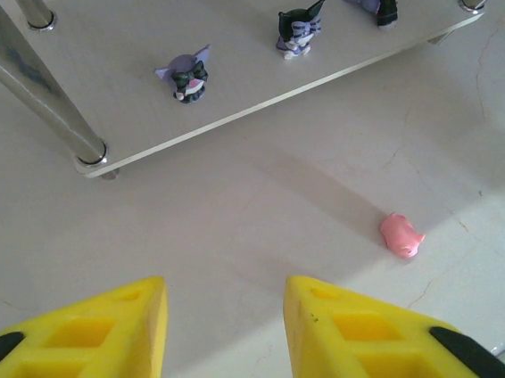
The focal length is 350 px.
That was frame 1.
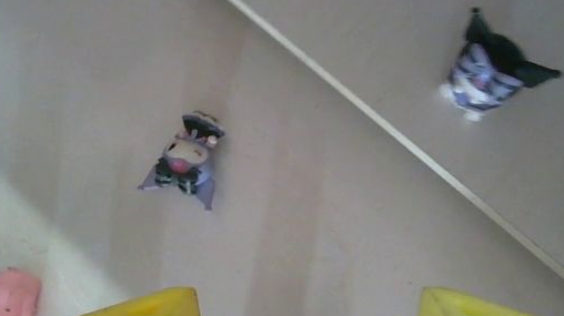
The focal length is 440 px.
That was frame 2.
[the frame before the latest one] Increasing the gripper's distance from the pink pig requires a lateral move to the left.
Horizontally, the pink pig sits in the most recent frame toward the left.
